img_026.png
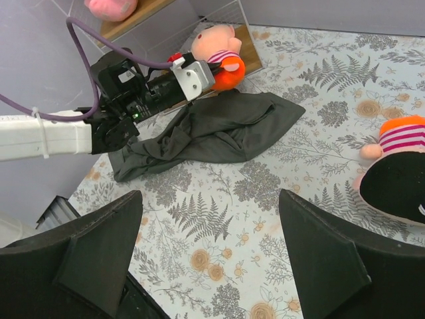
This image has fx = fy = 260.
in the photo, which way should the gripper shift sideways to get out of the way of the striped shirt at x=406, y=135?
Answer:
left
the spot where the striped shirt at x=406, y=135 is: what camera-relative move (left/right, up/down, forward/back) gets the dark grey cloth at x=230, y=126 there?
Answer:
right by 23.5 cm, down by 4.2 cm, back by 21.2 cm
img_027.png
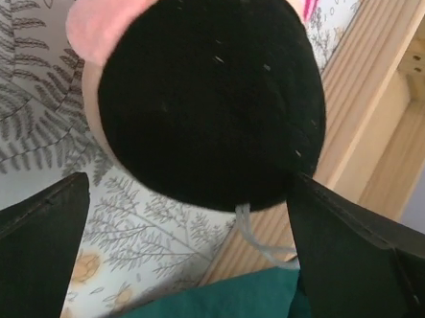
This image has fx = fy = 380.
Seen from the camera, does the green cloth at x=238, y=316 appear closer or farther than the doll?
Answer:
farther
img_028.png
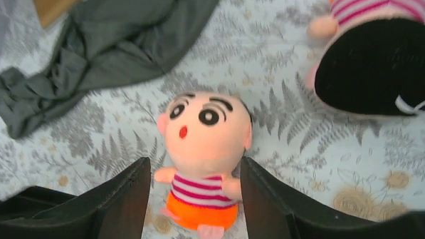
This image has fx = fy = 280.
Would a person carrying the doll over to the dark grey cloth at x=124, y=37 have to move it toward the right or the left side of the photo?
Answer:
left
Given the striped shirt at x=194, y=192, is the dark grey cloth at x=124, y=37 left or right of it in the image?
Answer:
left
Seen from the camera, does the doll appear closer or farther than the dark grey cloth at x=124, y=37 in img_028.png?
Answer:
closer
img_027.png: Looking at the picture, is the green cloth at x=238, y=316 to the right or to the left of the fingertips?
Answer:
right
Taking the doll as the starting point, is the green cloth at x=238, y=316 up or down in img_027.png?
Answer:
down
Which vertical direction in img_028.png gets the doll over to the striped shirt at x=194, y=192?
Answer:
down
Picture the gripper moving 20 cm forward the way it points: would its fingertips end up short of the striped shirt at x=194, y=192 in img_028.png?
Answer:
no
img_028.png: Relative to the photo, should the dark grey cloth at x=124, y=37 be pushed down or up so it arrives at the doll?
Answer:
down
